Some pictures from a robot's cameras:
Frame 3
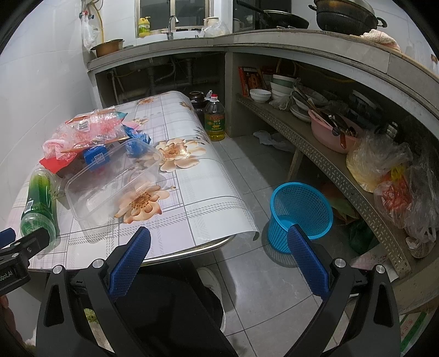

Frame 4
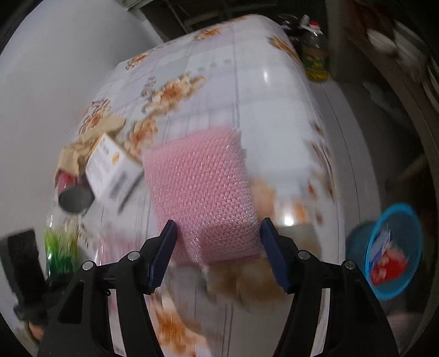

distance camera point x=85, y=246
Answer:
0.202 metres
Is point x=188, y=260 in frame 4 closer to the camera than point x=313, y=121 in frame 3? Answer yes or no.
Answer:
yes
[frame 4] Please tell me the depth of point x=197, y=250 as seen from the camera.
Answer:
0.108 metres
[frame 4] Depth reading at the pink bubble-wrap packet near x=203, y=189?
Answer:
0.107 metres
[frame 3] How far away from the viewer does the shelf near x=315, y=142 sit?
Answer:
0.568 metres
